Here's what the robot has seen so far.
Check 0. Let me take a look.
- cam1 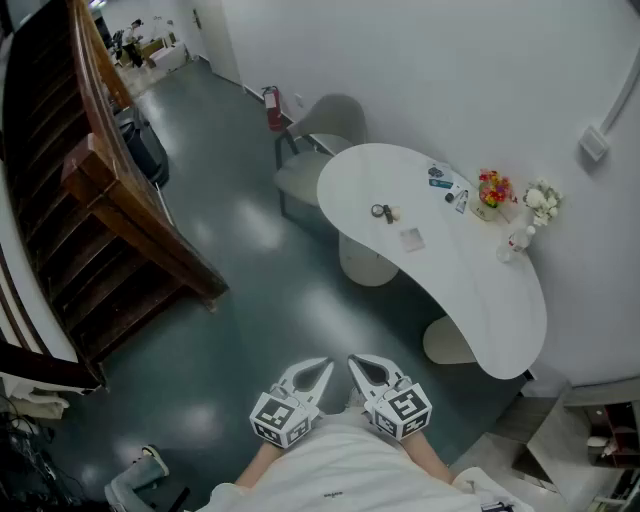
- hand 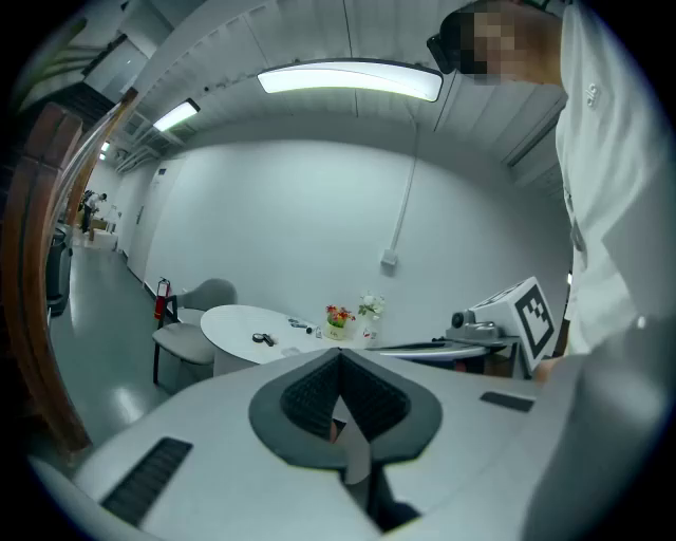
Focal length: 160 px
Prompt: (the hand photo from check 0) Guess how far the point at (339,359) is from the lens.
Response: 3.9 inches

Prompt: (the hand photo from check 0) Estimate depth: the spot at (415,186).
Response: 40.3 inches

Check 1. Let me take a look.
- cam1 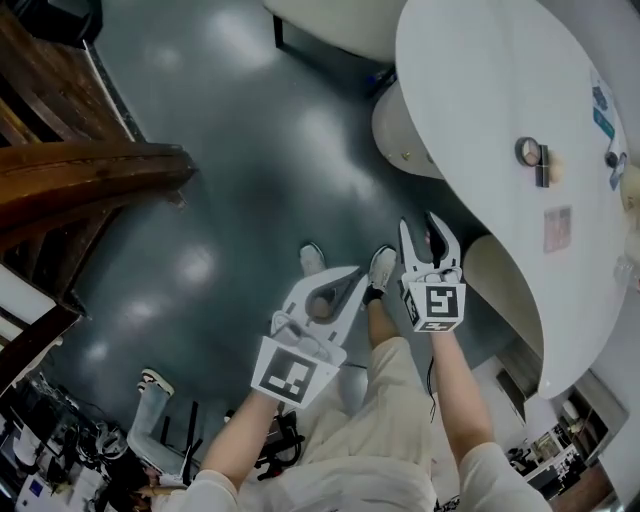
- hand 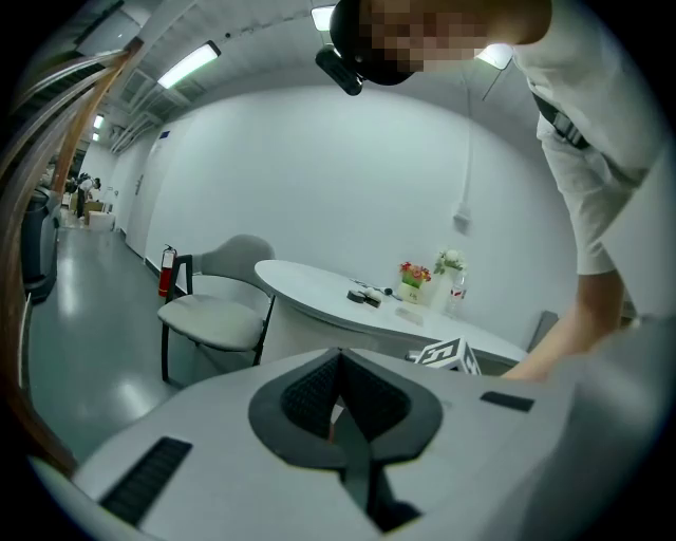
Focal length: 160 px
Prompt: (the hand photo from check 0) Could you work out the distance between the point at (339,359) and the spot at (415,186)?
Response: 50.5 inches

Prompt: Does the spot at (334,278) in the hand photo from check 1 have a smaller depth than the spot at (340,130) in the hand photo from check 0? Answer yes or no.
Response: yes

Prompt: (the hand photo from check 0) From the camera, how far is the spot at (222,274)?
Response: 47.1 inches

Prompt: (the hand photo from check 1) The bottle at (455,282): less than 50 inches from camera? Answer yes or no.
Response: yes

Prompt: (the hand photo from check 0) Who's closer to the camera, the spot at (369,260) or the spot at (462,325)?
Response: the spot at (462,325)

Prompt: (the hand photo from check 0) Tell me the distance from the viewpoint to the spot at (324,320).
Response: 40.6 inches

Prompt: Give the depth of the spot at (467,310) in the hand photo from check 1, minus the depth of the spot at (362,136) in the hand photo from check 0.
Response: -13.5 inches

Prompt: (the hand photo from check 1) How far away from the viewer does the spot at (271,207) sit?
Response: 37.6 inches

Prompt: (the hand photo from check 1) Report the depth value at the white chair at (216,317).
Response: 23.0 inches

